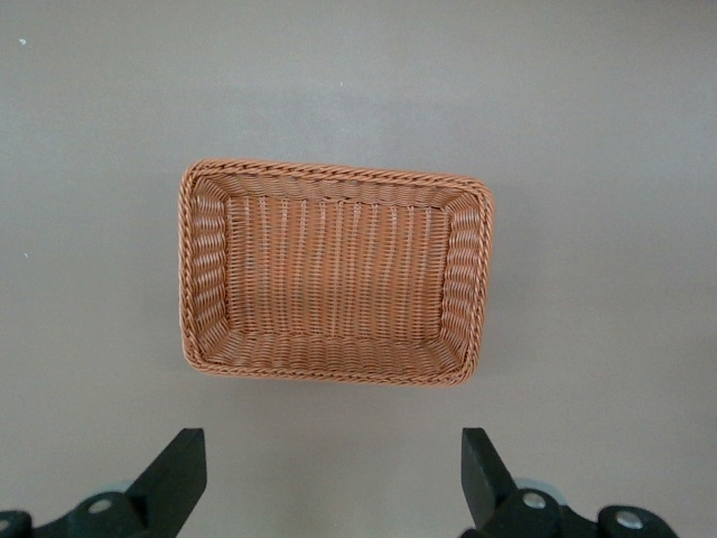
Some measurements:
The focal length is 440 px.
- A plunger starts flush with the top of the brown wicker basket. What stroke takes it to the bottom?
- around 58 mm
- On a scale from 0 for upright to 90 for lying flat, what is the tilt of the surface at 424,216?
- around 87 degrees
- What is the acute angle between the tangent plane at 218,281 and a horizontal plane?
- around 66 degrees
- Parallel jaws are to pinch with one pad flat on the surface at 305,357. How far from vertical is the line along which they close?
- around 67 degrees
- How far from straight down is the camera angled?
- around 9 degrees
